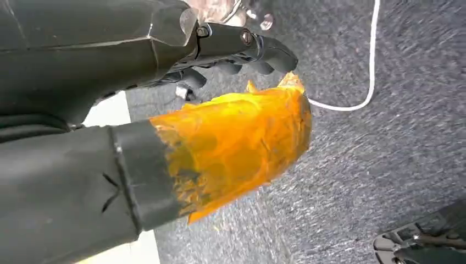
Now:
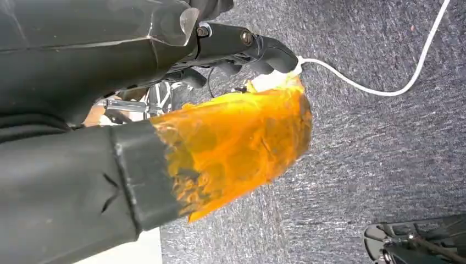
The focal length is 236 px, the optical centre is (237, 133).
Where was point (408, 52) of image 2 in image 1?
[360, 69]
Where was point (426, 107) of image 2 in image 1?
[389, 112]
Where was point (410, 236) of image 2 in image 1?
[415, 236]
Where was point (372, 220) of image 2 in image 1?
[377, 231]
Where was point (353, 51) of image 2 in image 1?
[314, 78]
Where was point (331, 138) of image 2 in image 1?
[316, 159]
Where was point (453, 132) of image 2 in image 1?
[419, 128]
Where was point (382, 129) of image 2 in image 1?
[359, 140]
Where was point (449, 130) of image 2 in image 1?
[415, 128]
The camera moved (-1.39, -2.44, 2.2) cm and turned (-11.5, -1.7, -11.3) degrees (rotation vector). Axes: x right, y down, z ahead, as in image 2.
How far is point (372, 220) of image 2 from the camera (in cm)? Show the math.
In image 1: (377, 231)
Lens distortion: small
With the camera's turn undone = (377, 231) rotated by (11.5, 1.7, 11.3) degrees = (360, 205)
Parallax in y = 205 − 220 = -15 px
Pixels from centre = 205 − 133 = 72 px
Depth = (focal length × move down − pixels from centre × move ahead) ÷ parallax = (236 × (-2.44) − 72 × 2.2) ÷ (-15) = (-575.84 − 158.4) ÷ (-15) = -734.24 ÷ (-15) = 48.9 cm
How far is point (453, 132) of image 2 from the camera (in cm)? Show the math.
In image 1: (419, 128)
Lens distortion: small
With the camera's turn undone = (419, 128) rotated by (11.5, 1.7, 11.3) degrees = (434, 118)
Parallax in x = 434 − 453 = -19 px
Pixels from centre = 434 − 237 = 197 px
Depth = (focal length × move right − pixels from centre × move ahead) ÷ parallax = (236 × (-1.39) − 197 × 2.2) ÷ (-19) = (-328.04 − 433.4) ÷ (-19) = -761.44 ÷ (-19) = 40.1 cm
